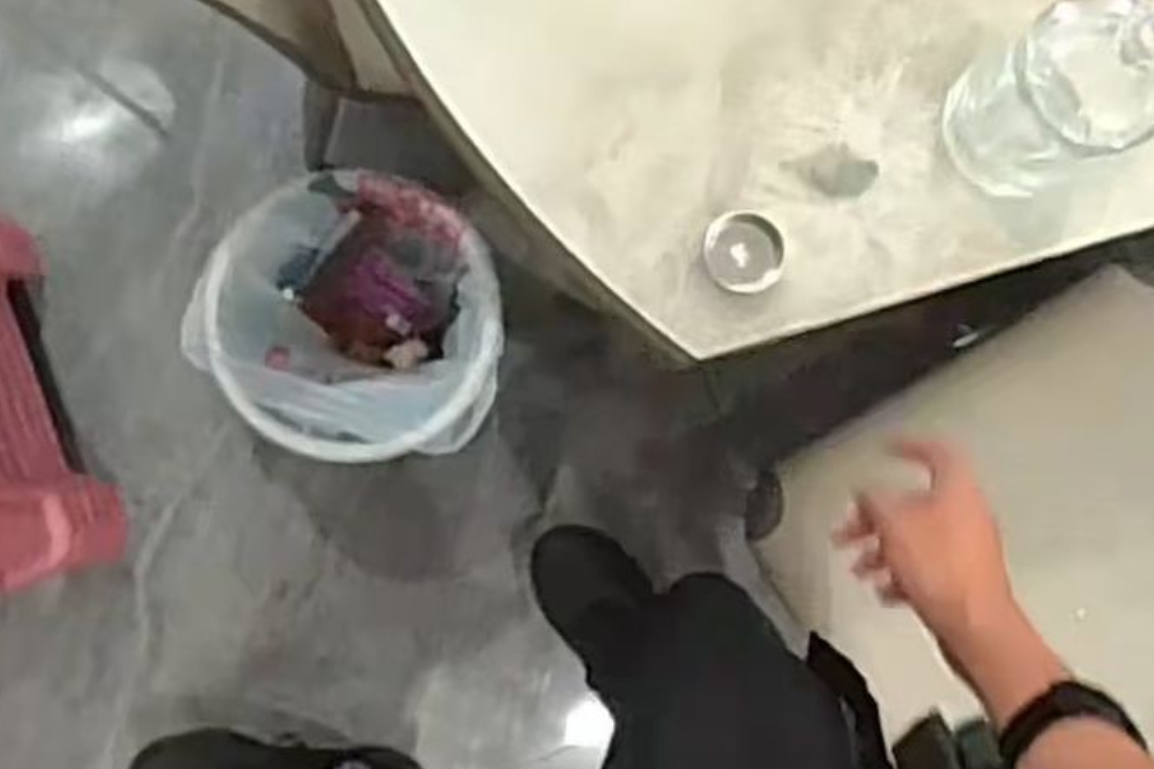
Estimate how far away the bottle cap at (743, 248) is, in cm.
72.8
